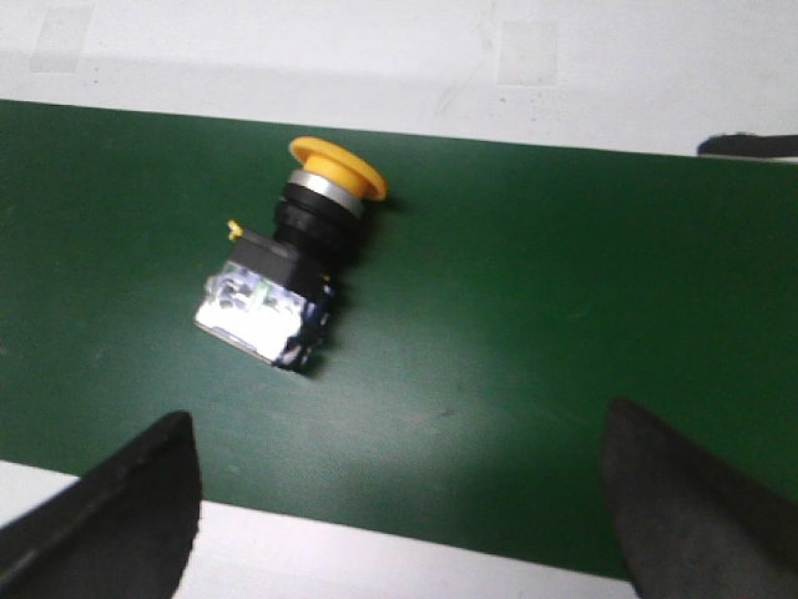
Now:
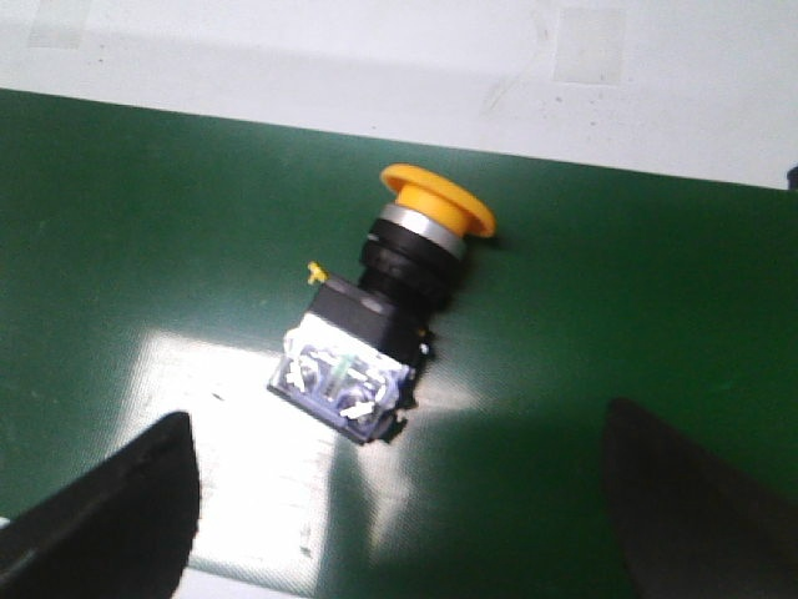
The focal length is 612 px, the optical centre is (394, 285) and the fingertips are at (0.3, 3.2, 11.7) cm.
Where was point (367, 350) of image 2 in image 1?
[276, 288]
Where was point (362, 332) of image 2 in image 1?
[271, 274]
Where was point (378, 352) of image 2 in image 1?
[285, 290]
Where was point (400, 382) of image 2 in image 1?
[302, 312]
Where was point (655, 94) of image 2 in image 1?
[586, 93]
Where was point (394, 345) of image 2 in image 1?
[299, 284]
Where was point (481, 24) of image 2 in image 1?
[434, 37]
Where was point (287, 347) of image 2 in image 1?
[210, 290]
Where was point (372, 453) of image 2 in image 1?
[288, 382]
